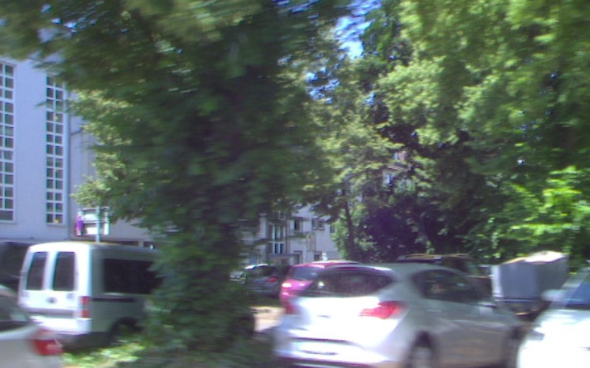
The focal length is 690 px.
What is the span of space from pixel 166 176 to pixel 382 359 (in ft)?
13.2

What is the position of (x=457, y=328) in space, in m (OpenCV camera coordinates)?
(1.95, 1.65, 8.06)

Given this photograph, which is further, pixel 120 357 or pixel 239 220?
pixel 239 220

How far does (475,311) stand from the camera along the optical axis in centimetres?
847

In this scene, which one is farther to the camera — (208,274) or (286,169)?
(208,274)

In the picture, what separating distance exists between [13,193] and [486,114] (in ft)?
86.0

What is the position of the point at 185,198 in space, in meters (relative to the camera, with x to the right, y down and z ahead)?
(-1.50, 0.21, 9.92)

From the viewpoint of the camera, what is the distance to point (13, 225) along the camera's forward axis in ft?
121

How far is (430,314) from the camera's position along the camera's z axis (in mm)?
7602

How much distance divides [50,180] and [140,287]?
30.0 m

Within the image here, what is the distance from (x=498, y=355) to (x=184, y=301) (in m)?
4.34

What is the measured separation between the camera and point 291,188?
9827mm

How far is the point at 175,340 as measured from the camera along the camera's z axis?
9.23 metres

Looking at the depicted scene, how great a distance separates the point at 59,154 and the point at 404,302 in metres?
35.3

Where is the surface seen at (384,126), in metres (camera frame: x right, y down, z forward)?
(4.70, -2.87, 36.15)

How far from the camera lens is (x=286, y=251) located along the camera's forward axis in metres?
56.0

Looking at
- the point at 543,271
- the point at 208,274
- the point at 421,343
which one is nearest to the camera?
the point at 421,343

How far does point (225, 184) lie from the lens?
31.2ft

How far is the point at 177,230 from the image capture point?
11.3 meters

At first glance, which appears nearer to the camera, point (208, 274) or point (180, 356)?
point (180, 356)

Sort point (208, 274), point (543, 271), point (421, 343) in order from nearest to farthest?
1. point (421, 343)
2. point (208, 274)
3. point (543, 271)

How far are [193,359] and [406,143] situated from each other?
30733 mm

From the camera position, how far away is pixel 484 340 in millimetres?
8562
